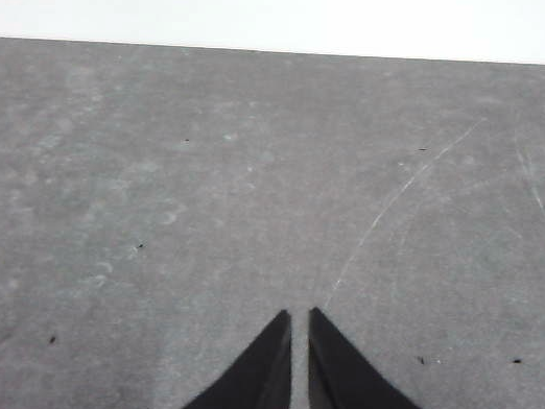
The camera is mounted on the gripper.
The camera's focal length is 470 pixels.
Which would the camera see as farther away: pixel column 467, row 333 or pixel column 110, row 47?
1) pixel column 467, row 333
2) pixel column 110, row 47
2
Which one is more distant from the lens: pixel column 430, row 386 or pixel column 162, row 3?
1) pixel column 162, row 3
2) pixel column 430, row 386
1
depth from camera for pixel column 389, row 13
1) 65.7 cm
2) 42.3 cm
1
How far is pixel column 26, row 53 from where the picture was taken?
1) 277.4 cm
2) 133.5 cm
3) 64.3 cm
3
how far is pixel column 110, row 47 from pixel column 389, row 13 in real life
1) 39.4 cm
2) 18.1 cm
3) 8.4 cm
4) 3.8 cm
1
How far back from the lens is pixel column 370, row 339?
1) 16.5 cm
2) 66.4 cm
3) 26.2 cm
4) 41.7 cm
3
